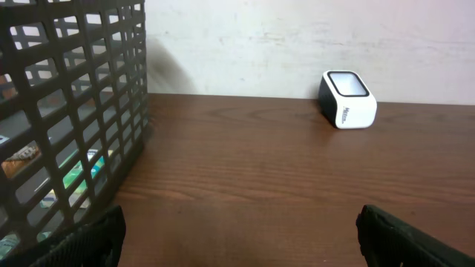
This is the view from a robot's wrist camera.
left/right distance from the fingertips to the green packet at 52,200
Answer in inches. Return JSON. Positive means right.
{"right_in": -5.9}
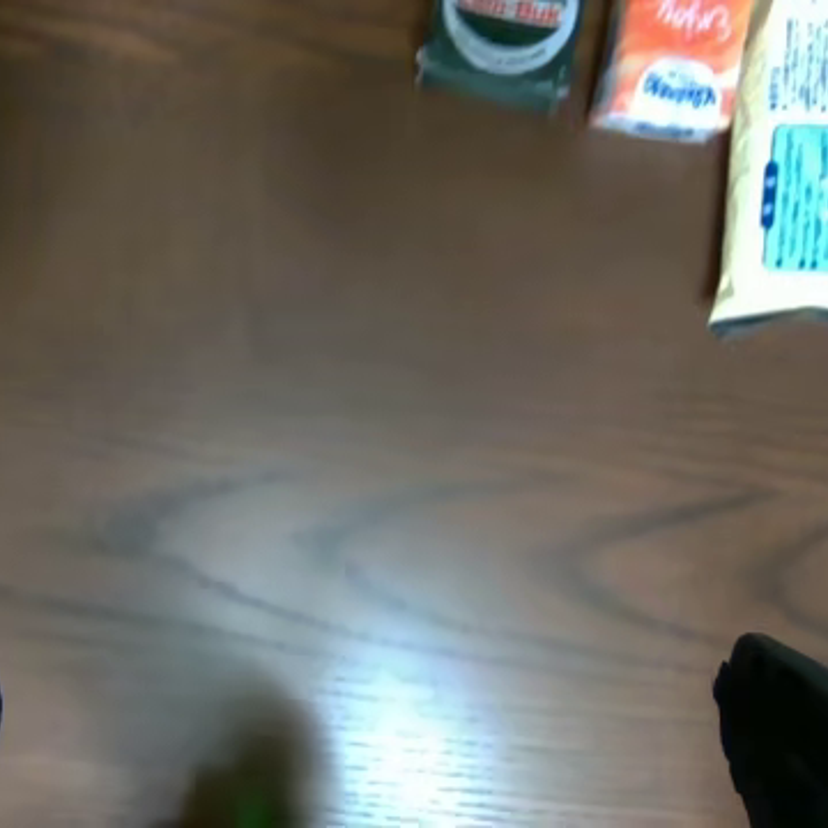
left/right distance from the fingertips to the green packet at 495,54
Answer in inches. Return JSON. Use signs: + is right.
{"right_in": 2.3}
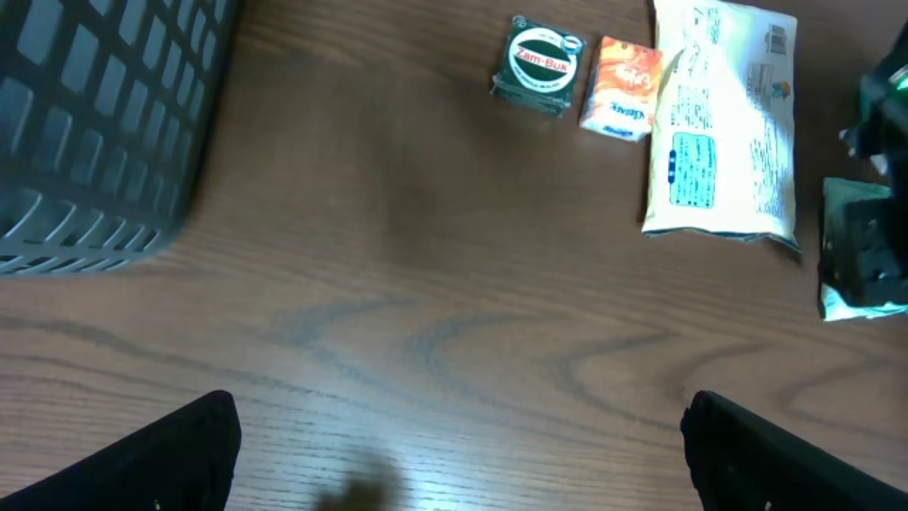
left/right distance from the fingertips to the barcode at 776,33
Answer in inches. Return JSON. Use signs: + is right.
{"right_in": 10.4}
